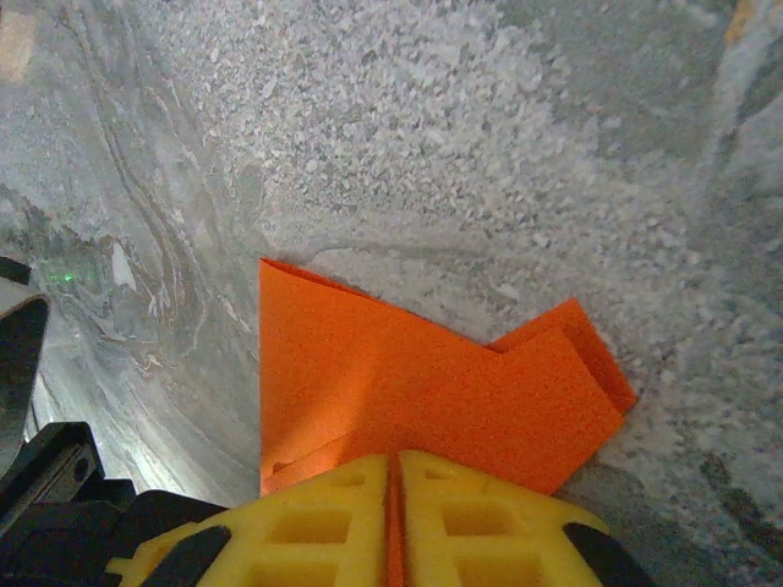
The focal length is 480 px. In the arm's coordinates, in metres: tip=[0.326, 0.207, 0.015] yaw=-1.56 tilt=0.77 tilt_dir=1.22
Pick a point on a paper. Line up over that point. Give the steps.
Paper: pixel (404, 379)
Where the gripper would land: (406, 469)
Error right in the image ~ 0.001 m
Error up in the image ~ 0.020 m
Image right, in the arm's axes = (cos(yaw), sin(yaw)) = (cos(-1.56), sin(-1.56)) = (0.011, -1.000)
Image up, in the arm's axes = (-sin(yaw), cos(yaw)) = (1.000, 0.011)
Move = error right * image right + error up * image up = 0.001 * (0.011, -1.000) + 0.020 * (1.000, 0.011) = (0.020, -0.001) m
Target = tip + move = (0.326, 0.207) + (0.020, -0.001) = (0.346, 0.206) m
Length of the move = sqrt(0.020**2 + (-0.001)**2) = 0.02002 m
Already lined up (within 0.02 m)? 0.02002 >= 0.02, so no
